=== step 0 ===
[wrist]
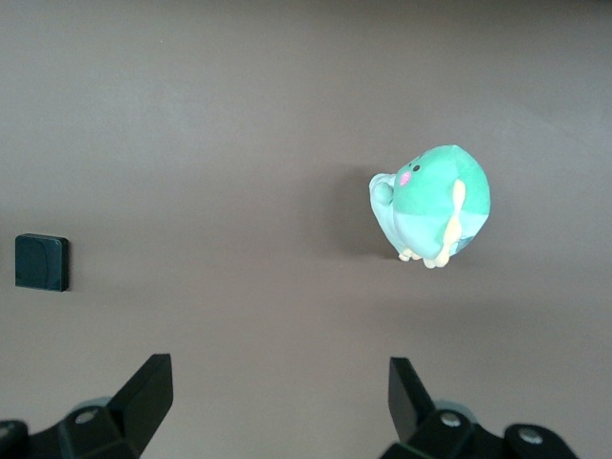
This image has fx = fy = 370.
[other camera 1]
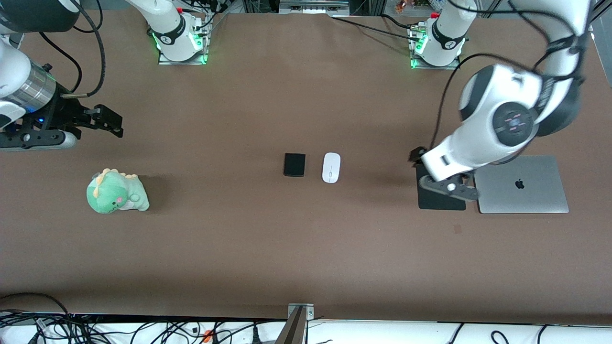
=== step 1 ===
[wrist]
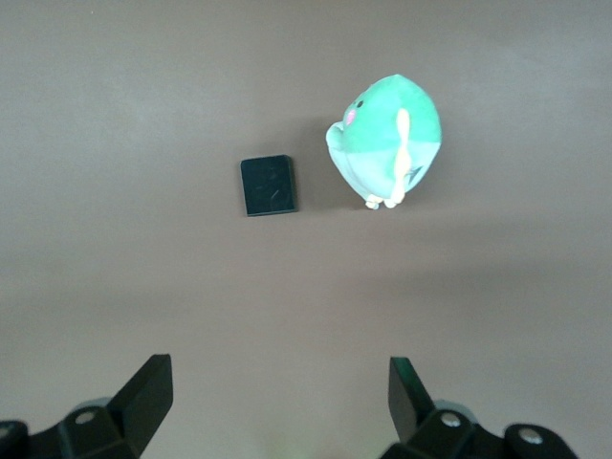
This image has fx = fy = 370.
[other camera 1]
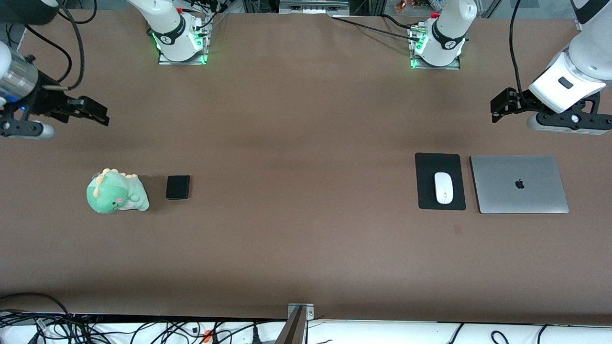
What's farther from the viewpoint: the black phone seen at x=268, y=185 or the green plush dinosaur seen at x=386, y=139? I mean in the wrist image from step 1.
The black phone.
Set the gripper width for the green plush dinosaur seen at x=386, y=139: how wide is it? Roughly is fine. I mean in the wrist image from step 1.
11 cm.
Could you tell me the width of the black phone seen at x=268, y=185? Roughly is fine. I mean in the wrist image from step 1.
8 cm.
